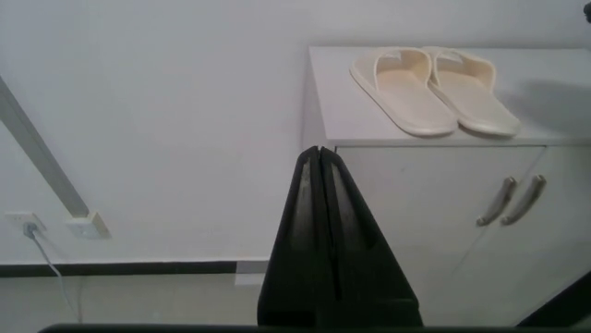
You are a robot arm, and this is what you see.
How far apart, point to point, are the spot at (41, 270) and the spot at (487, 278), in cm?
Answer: ~133.1 cm
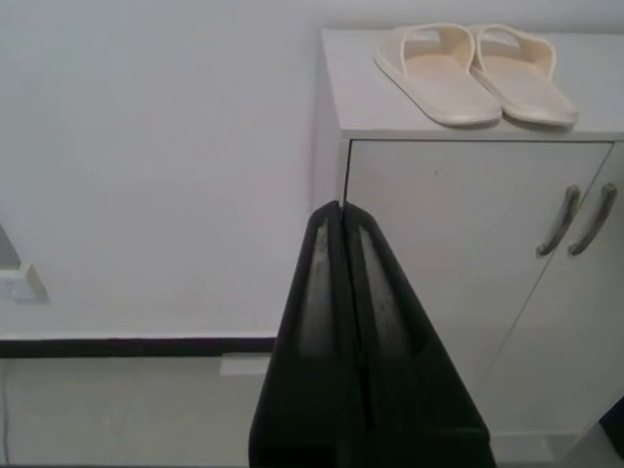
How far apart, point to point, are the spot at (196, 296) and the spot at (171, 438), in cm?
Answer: ~33.4 cm
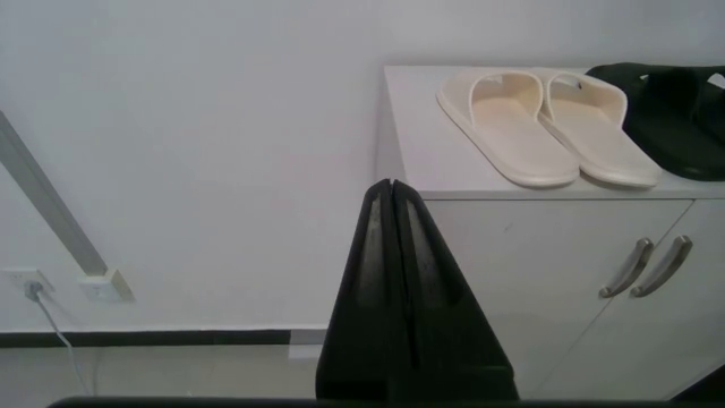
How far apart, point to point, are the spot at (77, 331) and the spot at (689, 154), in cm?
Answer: ~131.7 cm
